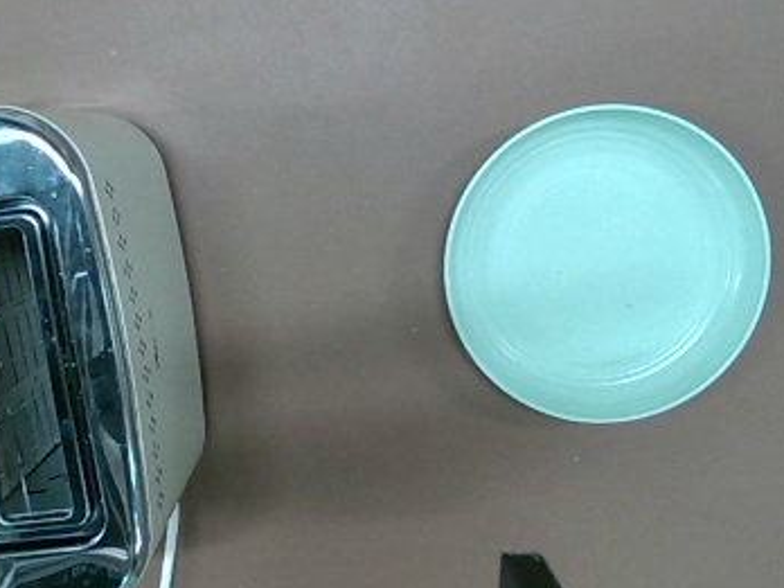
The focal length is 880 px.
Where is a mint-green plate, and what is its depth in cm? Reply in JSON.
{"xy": [604, 260], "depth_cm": 55.4}
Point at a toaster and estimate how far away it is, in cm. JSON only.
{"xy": [34, 226], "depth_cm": 39.0}
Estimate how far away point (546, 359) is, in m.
0.56
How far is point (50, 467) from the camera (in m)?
0.42
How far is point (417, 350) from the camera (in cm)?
57.2
